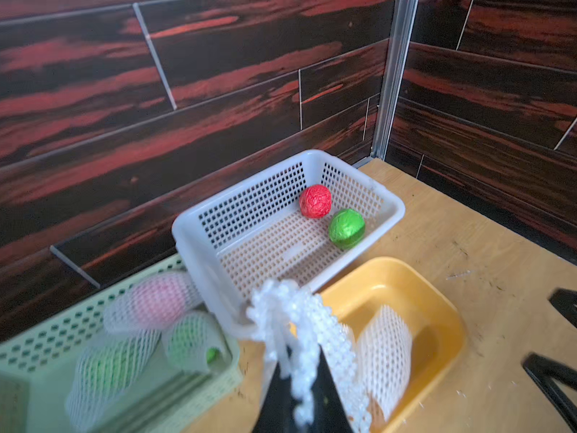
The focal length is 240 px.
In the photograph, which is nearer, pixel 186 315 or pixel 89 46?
pixel 89 46

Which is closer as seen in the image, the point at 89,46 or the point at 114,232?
the point at 89,46

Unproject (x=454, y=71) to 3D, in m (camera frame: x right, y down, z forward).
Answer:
(0.333, -0.271, 0.477)

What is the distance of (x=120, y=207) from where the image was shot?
1.216 feet

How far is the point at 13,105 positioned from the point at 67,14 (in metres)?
0.101

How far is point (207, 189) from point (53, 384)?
345mm

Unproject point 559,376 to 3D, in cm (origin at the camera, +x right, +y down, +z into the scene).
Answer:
(18.1, 10.0, 15.3)

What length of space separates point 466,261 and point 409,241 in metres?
0.103

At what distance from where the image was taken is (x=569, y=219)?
0.434 metres

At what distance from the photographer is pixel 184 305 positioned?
36.3 cm

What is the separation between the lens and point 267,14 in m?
0.352

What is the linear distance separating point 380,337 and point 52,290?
1.564ft

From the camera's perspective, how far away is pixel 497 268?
1.400 ft

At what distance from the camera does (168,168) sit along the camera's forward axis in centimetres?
38.3

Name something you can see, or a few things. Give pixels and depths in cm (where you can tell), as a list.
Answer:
- limp white foam net [295, 322]
- green basket [54, 337]: 36.0 cm

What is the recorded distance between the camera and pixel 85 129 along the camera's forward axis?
0.979ft

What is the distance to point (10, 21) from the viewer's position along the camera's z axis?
22.9 centimetres

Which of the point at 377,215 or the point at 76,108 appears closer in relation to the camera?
the point at 76,108
